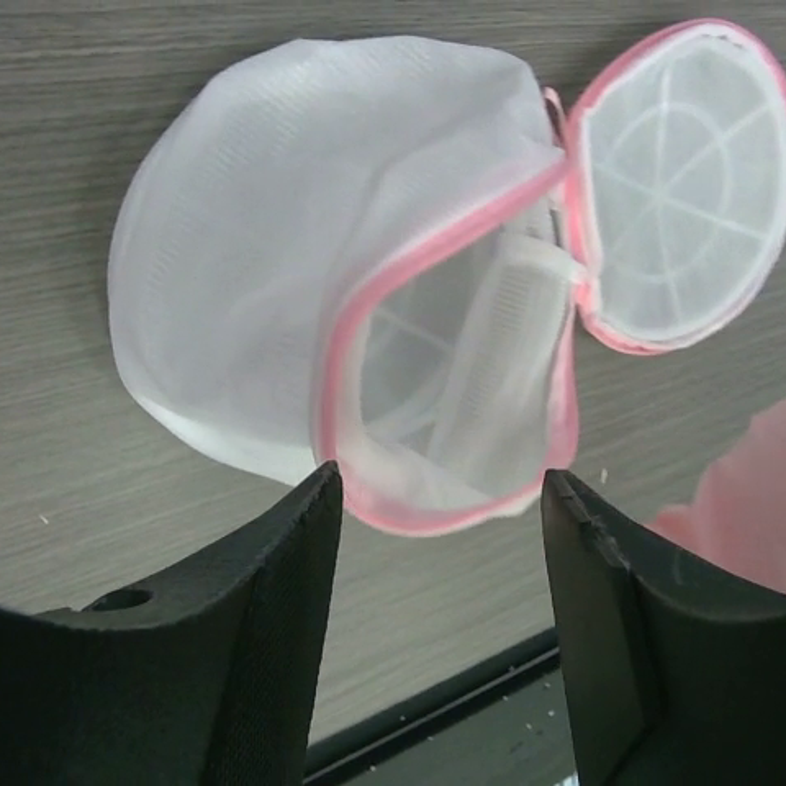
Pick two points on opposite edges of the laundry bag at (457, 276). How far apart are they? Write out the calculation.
Real size ~ 17.4 cm
Edge pixels: (445, 43), (470, 524)
Apparent size = sqrt((470 - 445)**2 + (524 - 43)**2) = 482 px
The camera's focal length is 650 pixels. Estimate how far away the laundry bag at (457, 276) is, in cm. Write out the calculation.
Depth = focal length * real size / apparent size = 650 * 17.4 / 482 = 23.5 cm
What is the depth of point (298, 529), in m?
0.101
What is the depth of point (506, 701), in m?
0.411
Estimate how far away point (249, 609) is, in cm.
7.5
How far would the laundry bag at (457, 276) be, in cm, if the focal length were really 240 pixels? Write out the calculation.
Depth = focal length * real size / apparent size = 240 * 17.4 / 482 = 8.7 cm
